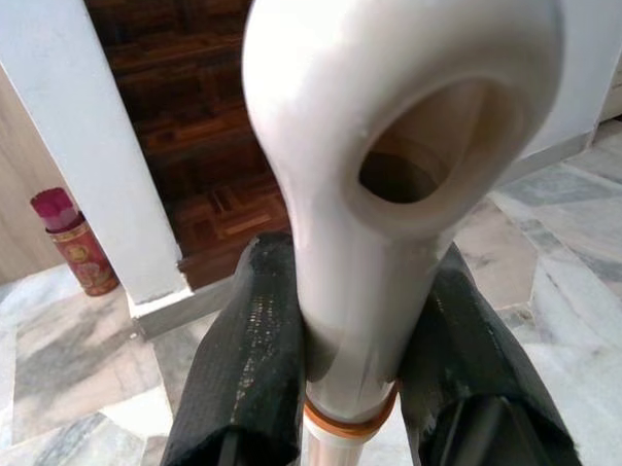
Roughly how much farther back than the point at [341, 375] is the point at [143, 231]? 79.7 centimetres
